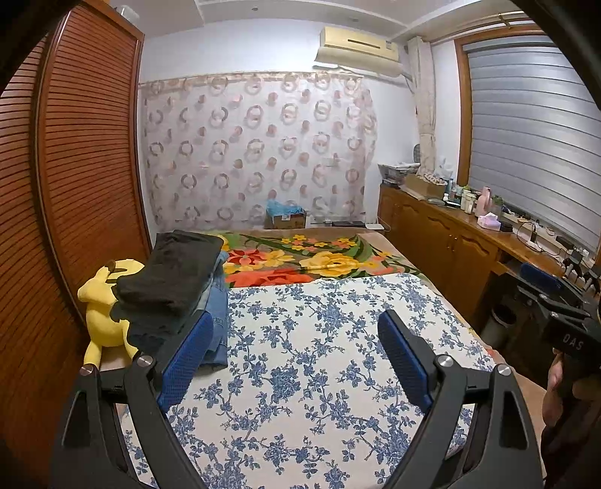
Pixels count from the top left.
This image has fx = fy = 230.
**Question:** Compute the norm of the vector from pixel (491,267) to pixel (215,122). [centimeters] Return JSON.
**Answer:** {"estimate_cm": 239.3}

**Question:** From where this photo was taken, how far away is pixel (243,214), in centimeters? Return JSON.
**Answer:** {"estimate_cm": 218.2}

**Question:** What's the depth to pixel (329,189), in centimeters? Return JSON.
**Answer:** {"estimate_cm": 216.8}

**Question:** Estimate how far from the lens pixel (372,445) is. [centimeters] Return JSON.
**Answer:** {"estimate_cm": 21.5}

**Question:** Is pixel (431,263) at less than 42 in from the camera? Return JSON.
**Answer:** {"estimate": false}

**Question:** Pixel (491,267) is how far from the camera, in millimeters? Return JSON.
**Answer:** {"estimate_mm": 1002}

